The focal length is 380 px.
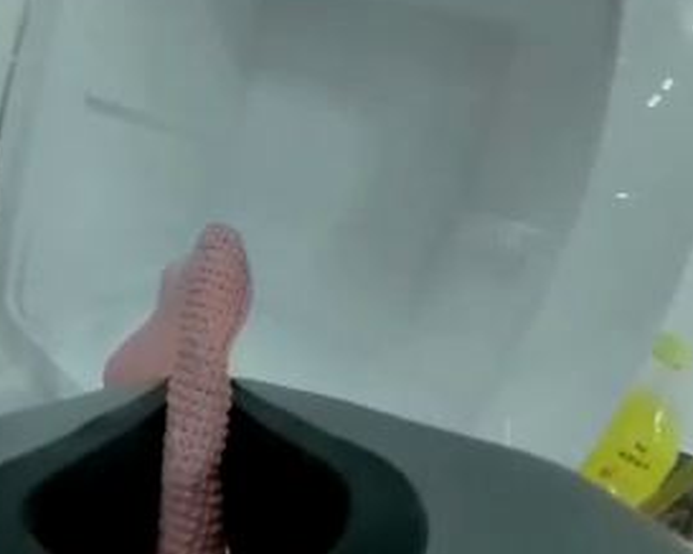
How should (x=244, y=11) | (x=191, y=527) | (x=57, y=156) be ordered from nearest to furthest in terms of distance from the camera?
(x=191, y=527), (x=57, y=156), (x=244, y=11)

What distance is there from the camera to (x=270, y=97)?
0.276 meters

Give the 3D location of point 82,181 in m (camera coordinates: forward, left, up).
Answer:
(0.184, 0.154, 0.053)

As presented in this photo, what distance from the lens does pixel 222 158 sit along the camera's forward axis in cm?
28.8

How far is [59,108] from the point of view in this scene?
14.9 centimetres

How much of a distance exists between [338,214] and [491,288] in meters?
0.115

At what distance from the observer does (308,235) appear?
0.292m

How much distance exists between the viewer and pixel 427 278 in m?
0.277

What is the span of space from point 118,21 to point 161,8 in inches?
1.35

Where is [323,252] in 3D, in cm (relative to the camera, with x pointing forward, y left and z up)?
(29.2, 1.6, 1.8)

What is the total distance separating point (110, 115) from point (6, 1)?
8.9 centimetres

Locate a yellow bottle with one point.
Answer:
(630, 438)

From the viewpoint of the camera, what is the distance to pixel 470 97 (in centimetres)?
24.7

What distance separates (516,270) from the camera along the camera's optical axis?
26.2 cm

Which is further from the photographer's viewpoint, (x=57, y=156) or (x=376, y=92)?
(x=376, y=92)

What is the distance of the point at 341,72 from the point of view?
263 millimetres

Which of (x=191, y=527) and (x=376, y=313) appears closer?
(x=191, y=527)

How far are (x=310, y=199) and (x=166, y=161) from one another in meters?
0.112

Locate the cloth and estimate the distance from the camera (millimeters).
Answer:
(196, 423), 82 millimeters
